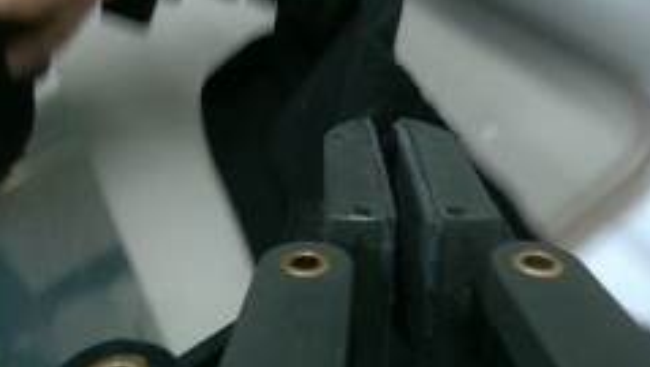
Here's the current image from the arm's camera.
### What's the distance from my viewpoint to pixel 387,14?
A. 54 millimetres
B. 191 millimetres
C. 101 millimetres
B.

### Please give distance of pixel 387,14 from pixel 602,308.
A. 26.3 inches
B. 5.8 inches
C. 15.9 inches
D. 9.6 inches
B.

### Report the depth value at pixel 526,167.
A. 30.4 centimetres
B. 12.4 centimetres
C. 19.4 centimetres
C.

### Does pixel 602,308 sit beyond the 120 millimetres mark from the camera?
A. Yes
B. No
B.

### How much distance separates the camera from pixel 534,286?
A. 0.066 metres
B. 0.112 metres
A.

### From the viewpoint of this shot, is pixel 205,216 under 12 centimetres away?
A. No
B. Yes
A.

